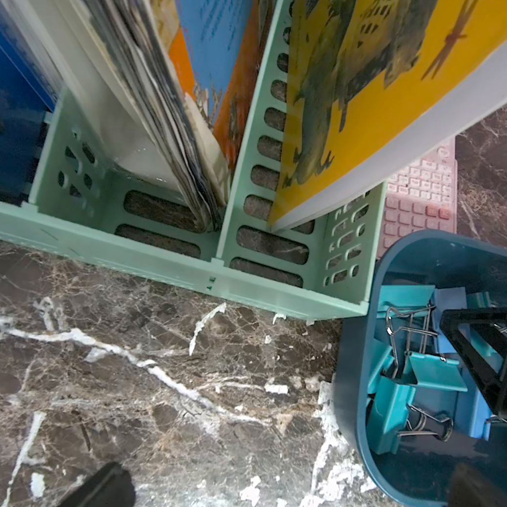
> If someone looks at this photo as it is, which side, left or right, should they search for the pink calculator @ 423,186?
right
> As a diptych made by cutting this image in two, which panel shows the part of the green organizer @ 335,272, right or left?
right
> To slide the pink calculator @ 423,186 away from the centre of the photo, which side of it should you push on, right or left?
left
